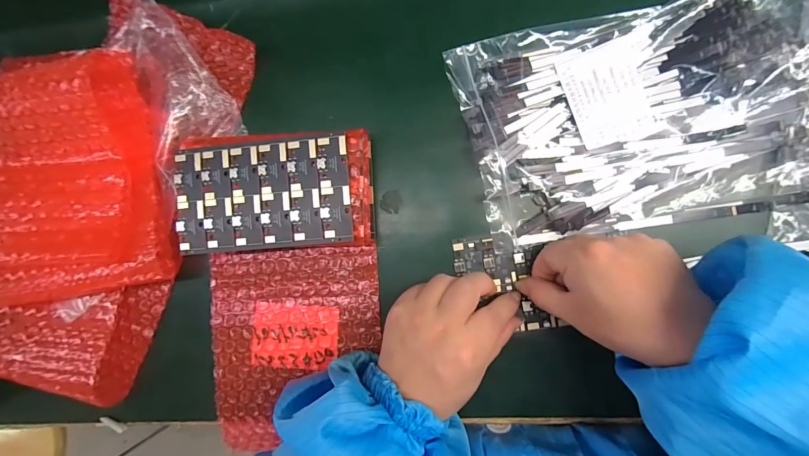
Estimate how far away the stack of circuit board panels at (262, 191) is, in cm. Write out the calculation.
Endpoints: (176, 198), (372, 186)
Actual size ≈ 15.1 cm
Size in the image = √((372 − 176)² + (198 − 186)²) = 196 px
Focal length ≈ 360 px
Depth = focal length × actual size / size in the image = 360 × 15.1 / 196 = 27.7 cm
